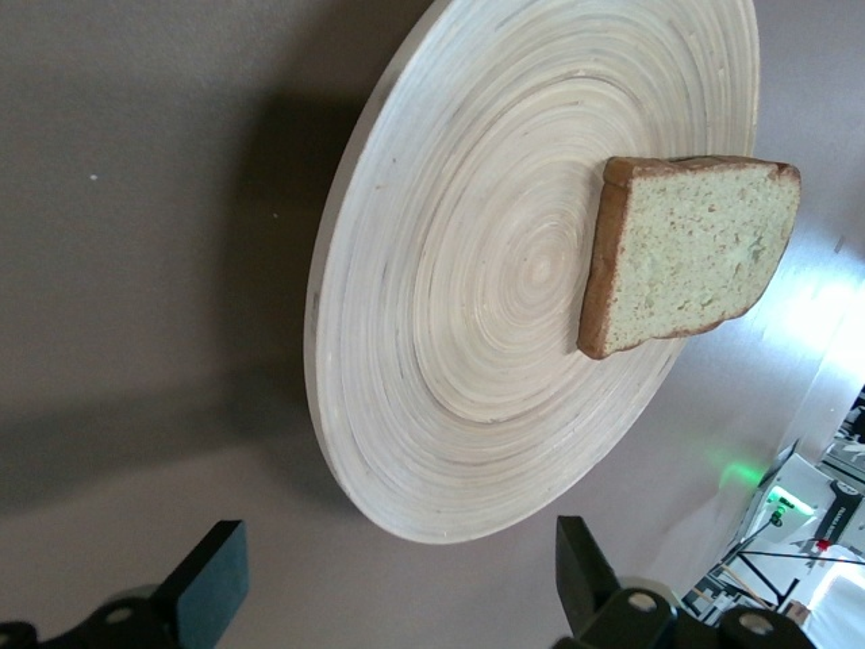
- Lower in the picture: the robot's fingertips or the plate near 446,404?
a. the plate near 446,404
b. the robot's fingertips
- b
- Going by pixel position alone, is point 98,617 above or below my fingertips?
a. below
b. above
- a
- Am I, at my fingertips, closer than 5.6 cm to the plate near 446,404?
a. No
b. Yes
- a
